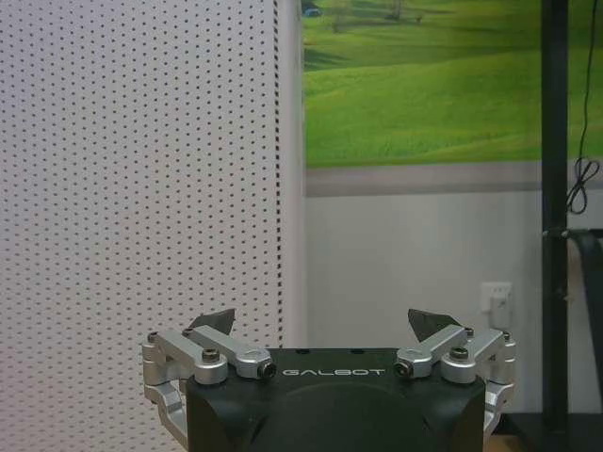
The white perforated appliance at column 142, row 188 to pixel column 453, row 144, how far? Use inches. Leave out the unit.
33.2
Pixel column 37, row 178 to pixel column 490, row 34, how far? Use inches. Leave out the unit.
45.2
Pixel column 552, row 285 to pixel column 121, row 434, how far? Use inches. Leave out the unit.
38.3
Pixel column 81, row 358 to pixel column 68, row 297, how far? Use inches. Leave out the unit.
4.0
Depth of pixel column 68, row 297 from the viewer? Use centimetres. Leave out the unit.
58.9
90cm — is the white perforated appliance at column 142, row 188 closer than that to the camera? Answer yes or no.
yes
